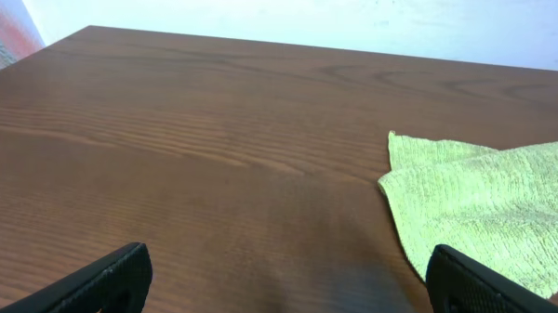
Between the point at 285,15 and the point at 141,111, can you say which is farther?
the point at 285,15

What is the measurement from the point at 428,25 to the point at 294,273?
19.31 inches

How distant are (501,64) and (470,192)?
379 millimetres

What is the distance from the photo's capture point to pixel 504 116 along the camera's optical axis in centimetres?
41.4

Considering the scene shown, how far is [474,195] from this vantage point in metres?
0.295

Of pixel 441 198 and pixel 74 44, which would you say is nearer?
pixel 441 198

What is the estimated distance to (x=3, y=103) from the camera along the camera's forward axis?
16.17 inches

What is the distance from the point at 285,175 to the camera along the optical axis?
323mm

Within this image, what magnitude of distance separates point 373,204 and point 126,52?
495 millimetres

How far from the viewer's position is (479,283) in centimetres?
6.9

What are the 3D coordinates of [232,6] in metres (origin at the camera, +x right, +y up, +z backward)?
(-0.087, 0.279, -0.558)

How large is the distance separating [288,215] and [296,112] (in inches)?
6.63

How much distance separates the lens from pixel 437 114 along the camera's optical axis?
41.1 centimetres

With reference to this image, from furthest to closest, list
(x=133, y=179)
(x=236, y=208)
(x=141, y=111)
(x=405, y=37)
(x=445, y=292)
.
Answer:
(x=405, y=37) → (x=141, y=111) → (x=133, y=179) → (x=236, y=208) → (x=445, y=292)

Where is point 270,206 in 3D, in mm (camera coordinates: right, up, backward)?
(-8, -48, -292)

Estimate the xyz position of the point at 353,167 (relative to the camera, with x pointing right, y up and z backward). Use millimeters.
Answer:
(83, -12, -333)

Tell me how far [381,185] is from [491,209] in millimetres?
106

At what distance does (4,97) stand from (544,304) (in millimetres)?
573

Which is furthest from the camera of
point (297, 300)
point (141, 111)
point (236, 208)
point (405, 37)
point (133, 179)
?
point (405, 37)

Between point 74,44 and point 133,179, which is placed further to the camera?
point 74,44

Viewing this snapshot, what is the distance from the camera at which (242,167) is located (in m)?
0.330

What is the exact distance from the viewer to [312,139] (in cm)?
36.7

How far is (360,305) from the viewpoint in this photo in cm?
22.5
